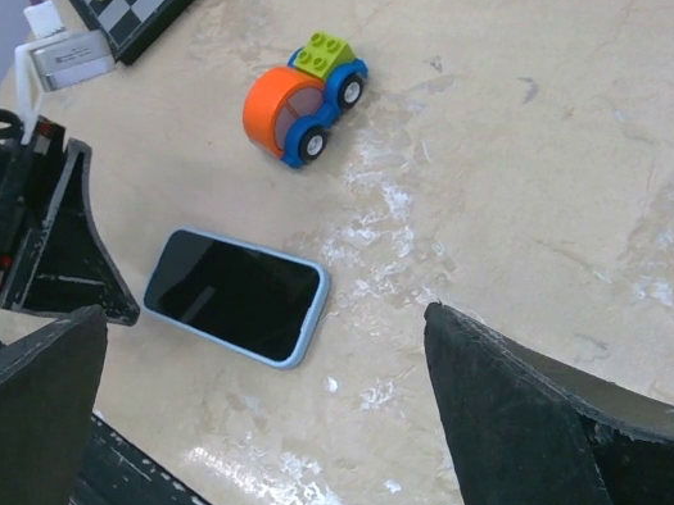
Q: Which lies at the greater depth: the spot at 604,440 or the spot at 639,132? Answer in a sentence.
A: Between the spot at 604,440 and the spot at 639,132, the more distant from the lens is the spot at 639,132.
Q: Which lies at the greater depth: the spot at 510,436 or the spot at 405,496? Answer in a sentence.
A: Between the spot at 510,436 and the spot at 405,496, the more distant from the lens is the spot at 405,496.
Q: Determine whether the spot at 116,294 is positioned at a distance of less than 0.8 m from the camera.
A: Yes
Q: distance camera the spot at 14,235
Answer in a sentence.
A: The spot at 14,235 has a depth from the camera of 0.295 m.
